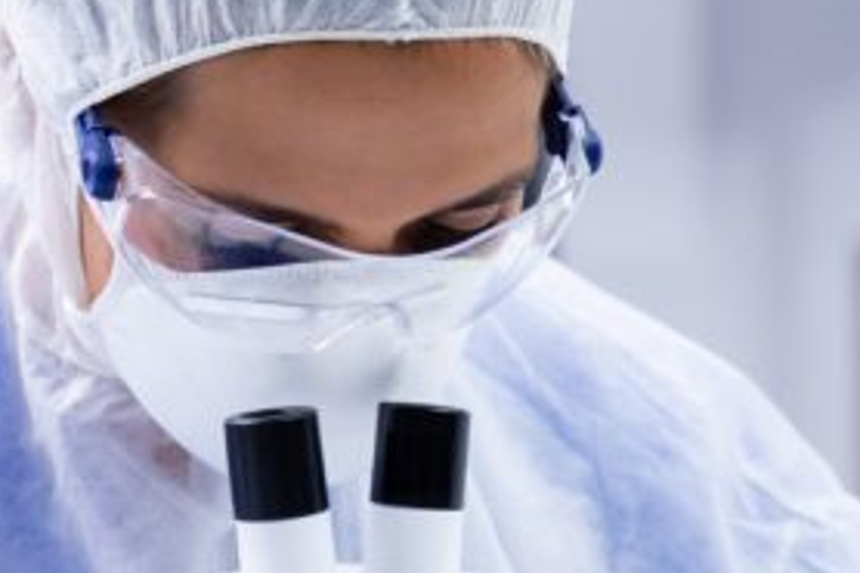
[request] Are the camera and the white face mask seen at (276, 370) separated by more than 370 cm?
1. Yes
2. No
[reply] 2. No
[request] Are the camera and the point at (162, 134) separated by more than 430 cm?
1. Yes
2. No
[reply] 2. No
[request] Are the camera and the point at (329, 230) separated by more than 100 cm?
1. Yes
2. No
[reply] 1. Yes
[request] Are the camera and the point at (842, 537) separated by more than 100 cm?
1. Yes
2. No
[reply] 1. Yes
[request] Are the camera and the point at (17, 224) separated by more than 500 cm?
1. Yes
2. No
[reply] 2. No
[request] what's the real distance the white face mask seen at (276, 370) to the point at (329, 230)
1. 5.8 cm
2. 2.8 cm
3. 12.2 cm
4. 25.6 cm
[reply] 1. 5.8 cm
